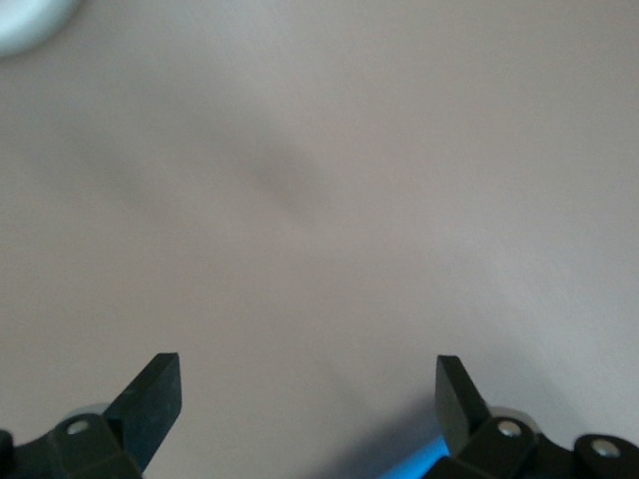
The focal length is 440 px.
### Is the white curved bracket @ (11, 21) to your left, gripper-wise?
yes

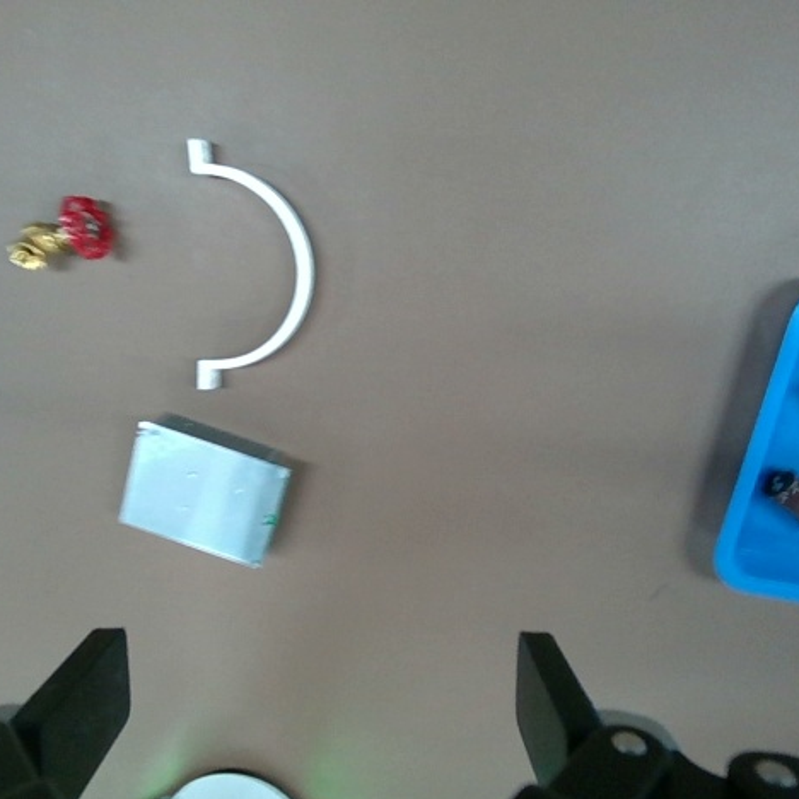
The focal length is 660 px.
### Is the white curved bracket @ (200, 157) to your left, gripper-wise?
yes

